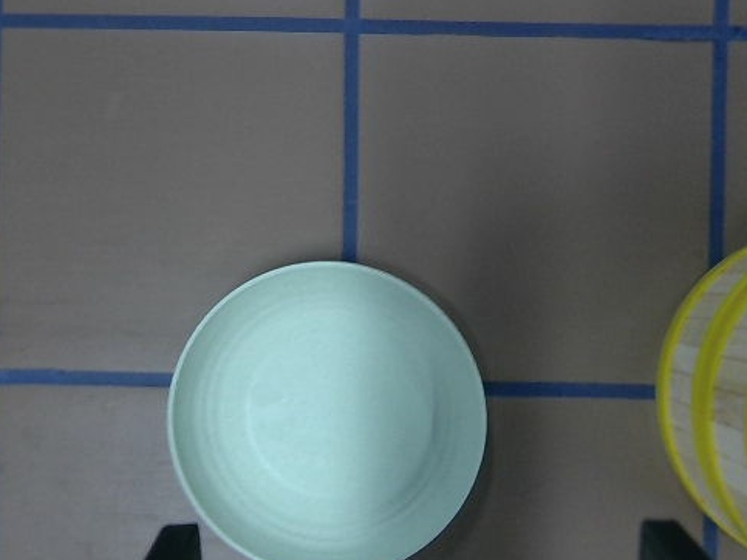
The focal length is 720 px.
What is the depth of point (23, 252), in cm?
50.5
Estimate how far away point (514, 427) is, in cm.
49.1
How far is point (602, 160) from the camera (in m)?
0.493
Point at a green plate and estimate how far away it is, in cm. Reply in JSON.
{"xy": [327, 418], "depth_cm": 49.4}
